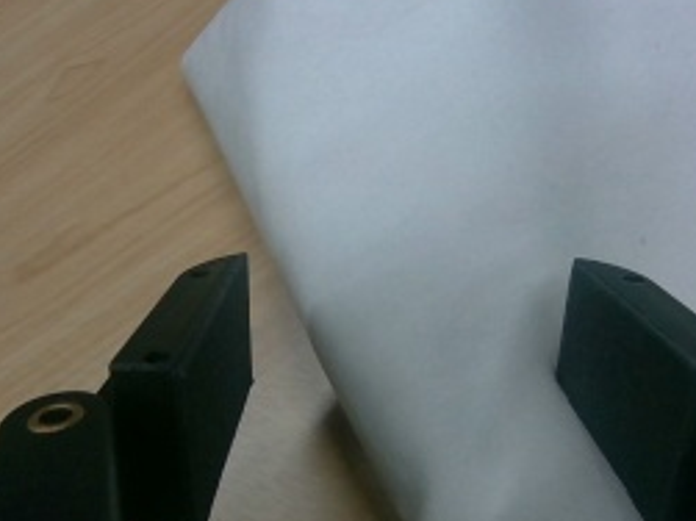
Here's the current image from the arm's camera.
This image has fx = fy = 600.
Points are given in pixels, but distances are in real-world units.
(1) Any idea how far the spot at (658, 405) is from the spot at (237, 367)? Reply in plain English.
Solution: Roughly 5.9 cm.
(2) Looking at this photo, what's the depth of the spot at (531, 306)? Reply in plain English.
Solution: Looks like 9.8 cm.
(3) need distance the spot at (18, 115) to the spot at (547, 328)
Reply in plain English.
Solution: It's about 17.3 cm.
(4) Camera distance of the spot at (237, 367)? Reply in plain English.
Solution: Roughly 9.4 cm.
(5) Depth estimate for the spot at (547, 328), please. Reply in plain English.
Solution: Close to 9.6 cm.
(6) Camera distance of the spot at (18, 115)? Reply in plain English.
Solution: About 18.8 cm from the camera.
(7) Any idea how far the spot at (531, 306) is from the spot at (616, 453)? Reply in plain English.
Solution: I'd say 2.6 cm.
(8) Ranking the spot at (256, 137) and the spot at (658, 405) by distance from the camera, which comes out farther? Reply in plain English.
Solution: That would be the spot at (256, 137).
